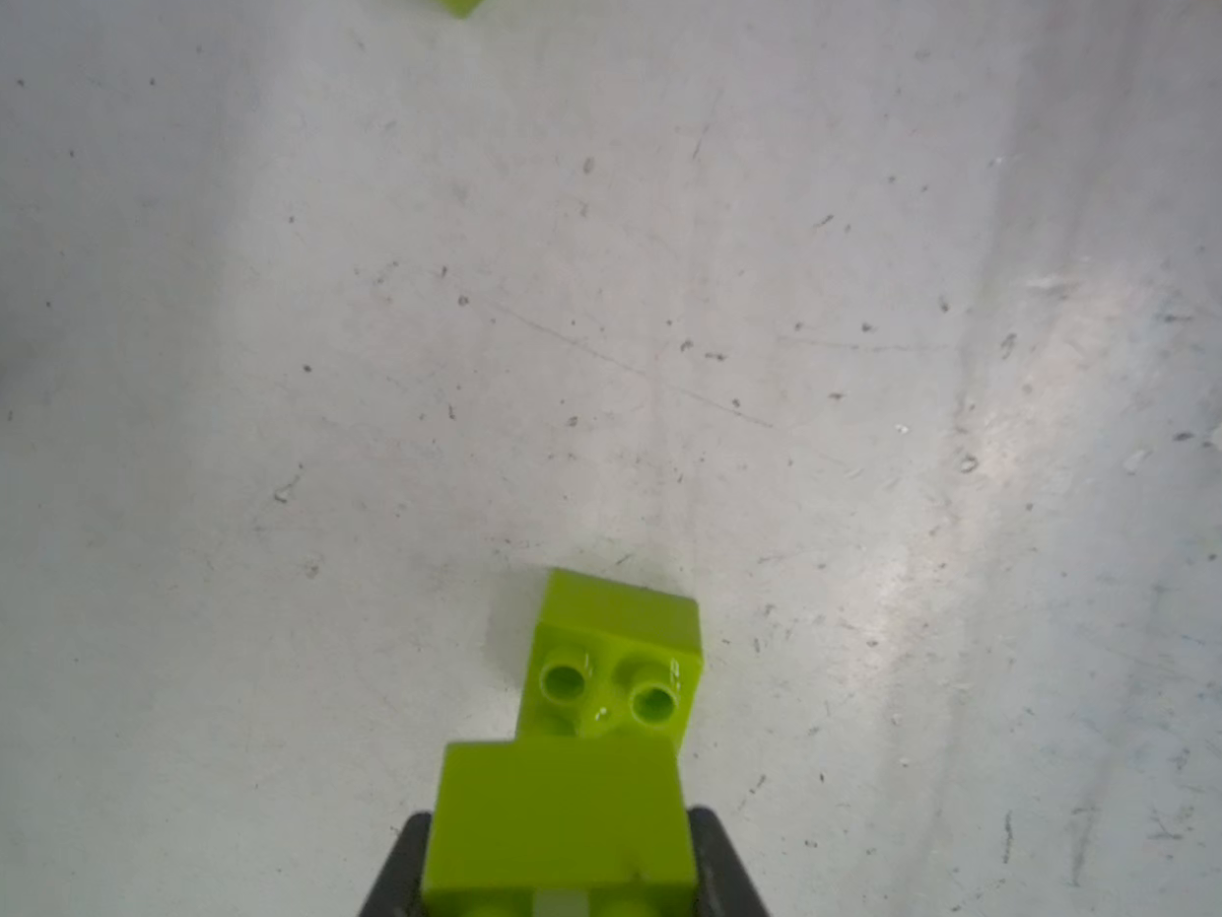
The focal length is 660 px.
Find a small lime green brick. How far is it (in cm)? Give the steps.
Pixel: (616, 664)
Endpoints: (532, 651), (696, 683)
Size in the image = sqrt((696 - 532)**2 + (683 - 651)**2) = 167 px
True size ~ 2.9 cm
Distance from the camera = focal length * true size / size in the image = 660 * 2.9 / 167 = 11.5 cm
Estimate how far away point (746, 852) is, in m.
0.147
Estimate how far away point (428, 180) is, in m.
0.107
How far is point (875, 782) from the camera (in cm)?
13.8
